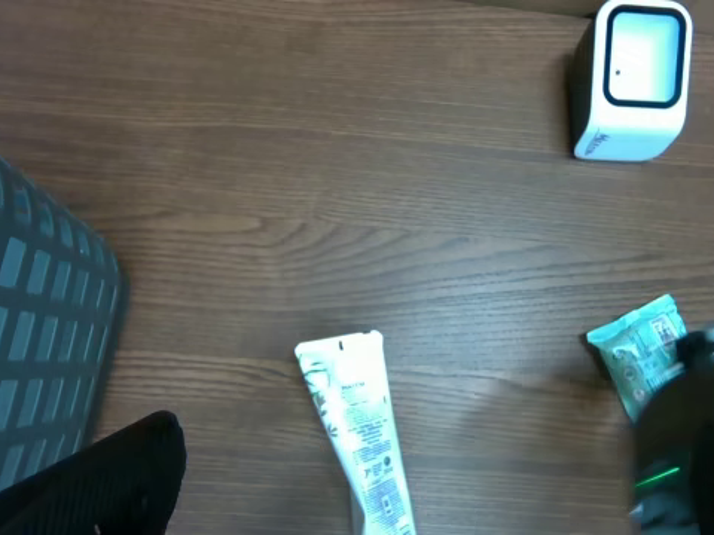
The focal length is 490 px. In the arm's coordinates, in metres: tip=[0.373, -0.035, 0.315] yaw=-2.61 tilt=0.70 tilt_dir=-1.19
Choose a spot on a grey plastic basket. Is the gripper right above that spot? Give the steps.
Grey plastic basket: pixel (37, 281)
Where the gripper would land: (380, 398)
Gap right in the picture ≈ -0.196 m
Gap up in the picture ≈ 0.065 m
Picture right, in the arm's axes = (cos(yaw), sin(yaw)) = (cos(-2.61), sin(-2.61)) = (-0.862, -0.507)
Picture up, in the arm's axes = (-sin(yaw), cos(yaw)) = (0.507, -0.862)
Move = gap right × picture right + gap up × picture up = -0.196 × (-0.862, -0.507) + 0.065 × (0.507, -0.862) = (0.202, 0.043) m
Goal = tip + move = (0.373, -0.035) + (0.202, 0.043) = (0.575, 0.008) m
Length of the move = √(0.202² + 0.043²) = 0.207 m
Lined up (within 0.02 m)? 0.207 ≥ 0.02, so no
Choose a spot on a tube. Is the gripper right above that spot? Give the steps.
Tube: pixel (342, 358)
Where the gripper would land: (380, 398)
Gap right in the picture ≈ -0.031 m
Gap up in the picture ≈ 0.031 m
Picture right, in the arm's axes = (cos(yaw), sin(yaw)) = (cos(-2.61), sin(-2.61)) = (-0.862, -0.507)
Picture up, in the arm's axes = (-sin(yaw), cos(yaw)) = (0.507, -0.862)
Move = gap right × picture right + gap up × picture up = -0.031 × (-0.862, -0.507) + 0.031 × (0.507, -0.862) = (0.042, -0.011) m
Goal = tip + move = (0.373, -0.035) + (0.042, -0.011) = (0.415, -0.046) m
Length of the move = √(0.042² + (-0.011)²) = 0.043 m
Lined up (within 0.02 m)? 0.043 ≥ 0.02, so no
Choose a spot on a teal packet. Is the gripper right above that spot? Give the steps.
Teal packet: pixel (632, 342)
Where the gripper would land: (380, 398)
Gap right in the picture ≈ 0.215 m
Gap up in the picture ≈ 0.048 m
Picture right, in the arm's axes = (cos(yaw), sin(yaw)) = (cos(-2.61), sin(-2.61)) = (-0.862, -0.507)
Picture up, in the arm's axes = (-sin(yaw), cos(yaw)) = (0.507, -0.862)
Move = gap right × picture right + gap up × picture up = 0.215 × (-0.862, -0.507) + 0.048 × (0.507, -0.862) = (-0.161, -0.150) m
Goal = tip + move = (0.373, -0.035) + (-0.161, -0.150) = (0.212, -0.185) m
Length of the move = √((-0.161)² + (-0.150)²) = 0.220 m
Lined up (within 0.02 m)? 0.220 ≥ 0.02, so no
